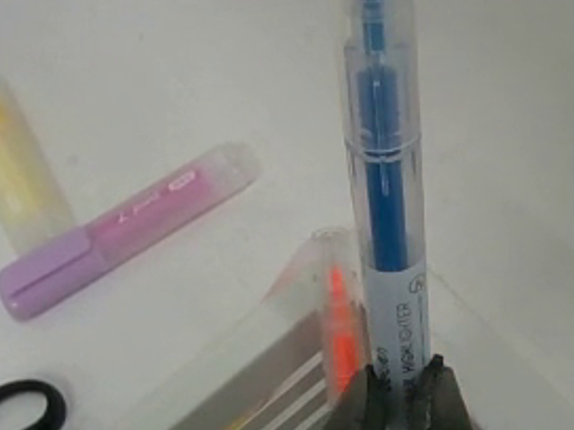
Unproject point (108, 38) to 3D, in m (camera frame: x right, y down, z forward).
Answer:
(-0.089, -0.090, 0.459)

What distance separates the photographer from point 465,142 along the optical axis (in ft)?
1.177

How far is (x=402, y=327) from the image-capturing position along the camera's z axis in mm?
126

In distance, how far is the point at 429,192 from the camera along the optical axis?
35.0 centimetres

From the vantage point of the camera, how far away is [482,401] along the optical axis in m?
0.165

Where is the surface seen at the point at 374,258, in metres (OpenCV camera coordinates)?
(0.013, 0.006, 0.120)

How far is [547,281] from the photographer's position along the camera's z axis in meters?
0.313

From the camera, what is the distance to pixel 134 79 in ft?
1.437

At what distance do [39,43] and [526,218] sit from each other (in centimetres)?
28.0

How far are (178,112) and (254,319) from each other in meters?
0.241

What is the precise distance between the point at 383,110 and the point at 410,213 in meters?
0.018

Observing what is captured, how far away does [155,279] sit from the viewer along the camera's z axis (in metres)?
0.368

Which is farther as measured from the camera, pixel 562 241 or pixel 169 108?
pixel 169 108

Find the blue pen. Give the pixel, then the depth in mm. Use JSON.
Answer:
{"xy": [383, 169], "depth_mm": 109}

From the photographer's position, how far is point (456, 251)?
33.2 cm

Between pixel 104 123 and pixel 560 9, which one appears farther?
pixel 104 123

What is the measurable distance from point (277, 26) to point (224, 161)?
0.088 m

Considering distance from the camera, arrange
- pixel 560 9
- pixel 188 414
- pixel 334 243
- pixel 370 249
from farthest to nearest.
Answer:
pixel 560 9 > pixel 334 243 > pixel 188 414 > pixel 370 249
